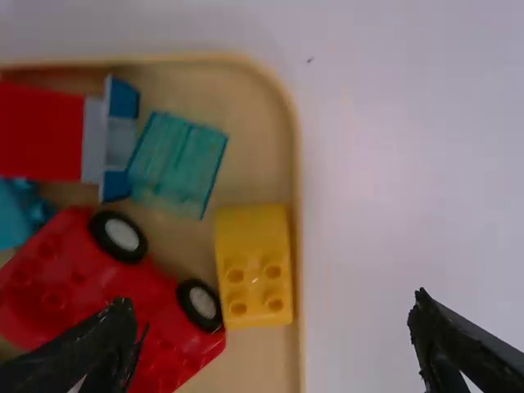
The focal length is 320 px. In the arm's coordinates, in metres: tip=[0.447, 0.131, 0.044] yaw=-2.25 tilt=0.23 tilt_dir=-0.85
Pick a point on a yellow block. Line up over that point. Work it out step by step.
Yellow block: at (255, 265)
Where the gripper would land: (266, 254)
Offset right in the image: about -0.005 m
Offset up in the image: about -0.005 m
Image right, in the arm's axes = (cos(yaw), sin(yaw)) = (cos(-2.25), sin(-2.25)) = (-0.628, -0.778)
Image up, in the arm's axes = (-sin(yaw), cos(yaw)) = (0.778, -0.628)
Move = offset right * image right + offset up * image up = -0.005 * (-0.628, -0.778) + (-0.005) * (0.778, -0.628) = (-0.001, 0.007) m
New position = tip + move = (0.447, 0.131) + (-0.001, 0.007) = (0.446, 0.138) m
Length of the move = sqrt((-0.001)^2 + 0.007^2) = 0.007 m
Already lined up (within 0.02 m)? 0.007 < 0.02, so yes
